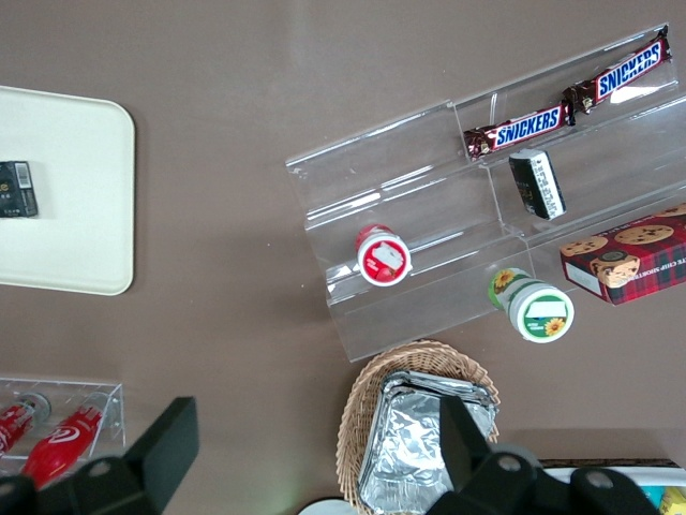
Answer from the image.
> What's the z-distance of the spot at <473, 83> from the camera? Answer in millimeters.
It's 535 millimeters away.
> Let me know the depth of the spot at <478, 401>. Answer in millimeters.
Estimated at 569 millimeters.
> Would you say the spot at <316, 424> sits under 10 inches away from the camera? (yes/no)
No
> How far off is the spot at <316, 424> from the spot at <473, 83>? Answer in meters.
approx 0.528 meters
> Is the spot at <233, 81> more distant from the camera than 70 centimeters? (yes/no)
No
